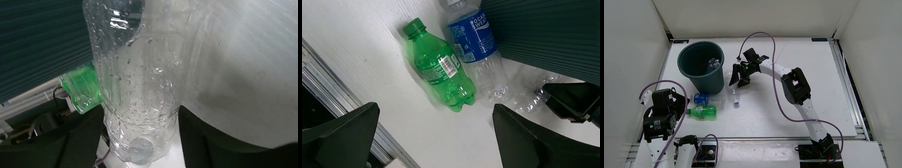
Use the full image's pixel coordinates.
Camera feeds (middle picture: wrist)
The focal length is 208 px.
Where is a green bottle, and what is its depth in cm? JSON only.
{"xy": [437, 69], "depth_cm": 30.1}
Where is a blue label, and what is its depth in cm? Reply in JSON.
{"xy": [475, 48], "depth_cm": 32.0}
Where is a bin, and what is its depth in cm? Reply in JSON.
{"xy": [556, 13], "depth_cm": 21.6}
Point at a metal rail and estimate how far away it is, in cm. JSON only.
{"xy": [340, 108], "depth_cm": 31.5}
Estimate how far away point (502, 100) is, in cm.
37.4
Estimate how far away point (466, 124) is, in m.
0.411
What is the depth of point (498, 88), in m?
0.363
